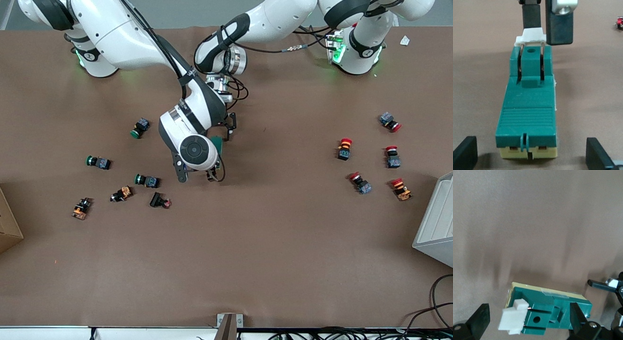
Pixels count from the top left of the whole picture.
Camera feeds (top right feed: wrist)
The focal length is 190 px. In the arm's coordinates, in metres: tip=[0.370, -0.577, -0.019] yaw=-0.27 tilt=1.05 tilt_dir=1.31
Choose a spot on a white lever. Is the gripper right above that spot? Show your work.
White lever: pixel (531, 36)
Going straight down, the gripper lands at: (531, 148)
Offset right in the picture ≈ 0.000 m
Offset up in the picture ≈ 0.098 m
Picture right, in the arm's axes = (cos(yaw), sin(yaw)) = (cos(-0.27), sin(-0.27)) = (0.964, -0.267)
Picture up, in the arm's axes = (-sin(yaw), cos(yaw)) = (0.267, 0.964)
Move = offset right × picture right + offset up × picture up = 0.000 × (0.964, -0.267) + 0.098 × (0.267, 0.964) = (0.026, 0.094) m
Goal = tip + move = (0.370, -0.577) + (0.026, 0.094) = (0.396, -0.483) m
Distance to move = √(0.026² + 0.094²) = 0.098 m
Lined up (within 0.02 m)? 0.098 ≥ 0.02, so no
